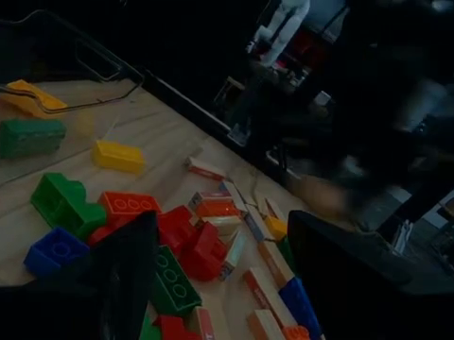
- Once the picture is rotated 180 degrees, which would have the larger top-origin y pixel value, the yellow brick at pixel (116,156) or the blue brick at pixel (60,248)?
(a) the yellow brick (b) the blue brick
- (a) the yellow brick
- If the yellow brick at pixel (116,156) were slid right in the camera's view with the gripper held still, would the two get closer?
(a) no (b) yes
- (b) yes
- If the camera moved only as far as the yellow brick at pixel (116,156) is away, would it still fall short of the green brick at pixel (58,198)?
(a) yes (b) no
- (b) no
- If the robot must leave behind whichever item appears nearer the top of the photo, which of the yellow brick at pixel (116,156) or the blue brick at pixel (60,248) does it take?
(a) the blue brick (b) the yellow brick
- (a) the blue brick
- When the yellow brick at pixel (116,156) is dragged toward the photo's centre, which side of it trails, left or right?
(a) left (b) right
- (a) left
